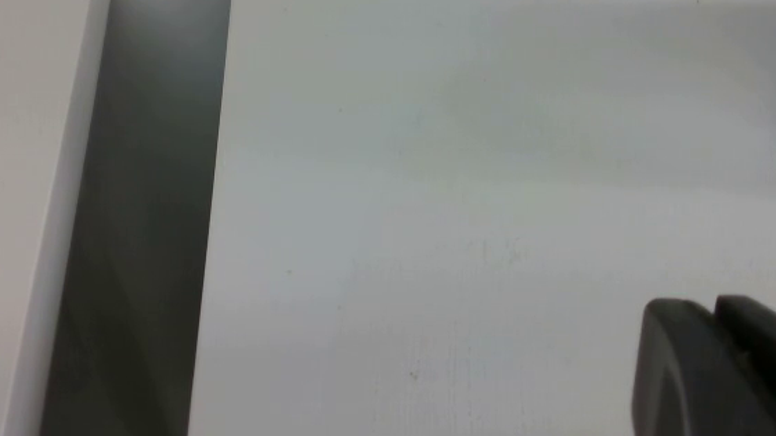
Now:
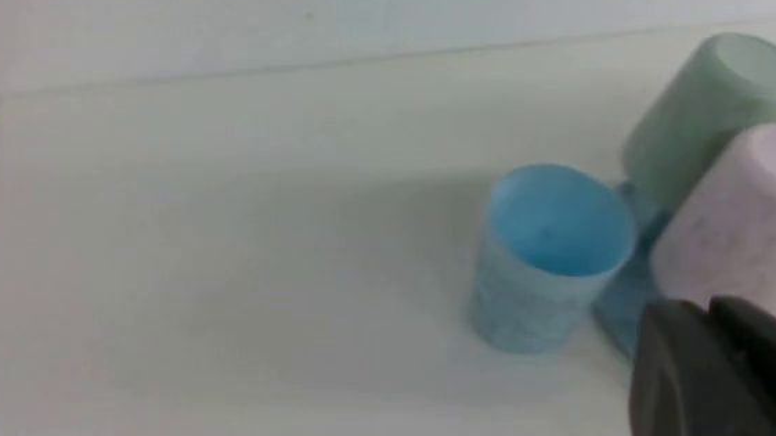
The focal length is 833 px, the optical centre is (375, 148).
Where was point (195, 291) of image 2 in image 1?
[456, 82]
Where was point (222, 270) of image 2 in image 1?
[484, 68]
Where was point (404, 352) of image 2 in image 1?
[707, 146]
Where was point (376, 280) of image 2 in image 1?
[667, 83]
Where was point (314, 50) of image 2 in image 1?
out of view
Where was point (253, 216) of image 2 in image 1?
[518, 27]
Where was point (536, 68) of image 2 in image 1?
out of view
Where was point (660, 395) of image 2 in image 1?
on the gripper
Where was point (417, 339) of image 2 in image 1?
[722, 137]
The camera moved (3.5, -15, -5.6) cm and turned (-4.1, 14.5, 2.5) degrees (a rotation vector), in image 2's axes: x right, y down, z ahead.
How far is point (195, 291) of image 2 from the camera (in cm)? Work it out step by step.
Same point in image 1: (456, 82)
Lens distortion: small
Without the rotation = (456, 82) rotated by (4.1, -14.5, -2.5) degrees = (239, 22)
Disparity in y = 22 - 291 = -269 px
Pixels from centre = 22 - 148 = -126 px
Depth = (focal length * move down - pixels from centre * move ahead) / disparity = (833 * (-15) - (-126) * (-5.6)) / (-269) = (-12495 - 705.6) / (-269) = -13200.6 / (-269) = 49.1 cm
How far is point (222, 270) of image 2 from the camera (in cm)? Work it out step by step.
Same point in image 1: (484, 68)
Lens distortion: small
Without the rotation = (484, 68) rotated by (4.1, -14.5, -2.5) degrees = (267, 7)
Disparity in y = 7 - 270 = -263 px
Pixels from centre = 7 - 148 = -141 px
Depth = (focal length * move down - pixels from centre * move ahead) / disparity = (833 * (-15) - (-141) * (-5.6)) / (-263) = (-12495 - 789.6) / (-263) = -13284.6 / (-263) = 50.5 cm
